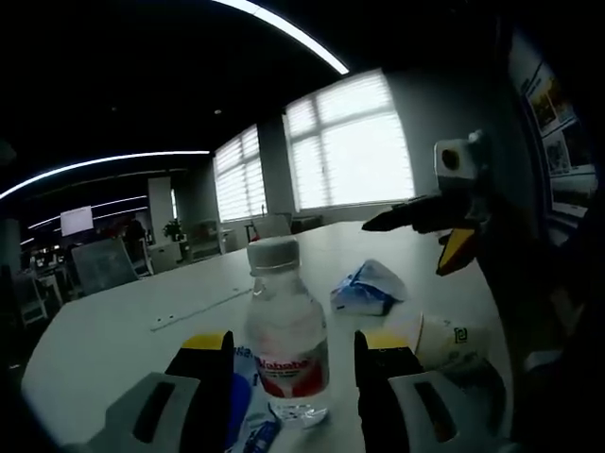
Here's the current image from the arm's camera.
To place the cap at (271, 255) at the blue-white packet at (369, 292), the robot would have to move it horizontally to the right in the image.
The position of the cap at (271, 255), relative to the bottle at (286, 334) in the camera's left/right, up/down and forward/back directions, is 0.8 cm left, 4.6 cm up and 0.1 cm forward.
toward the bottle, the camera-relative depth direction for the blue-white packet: closer
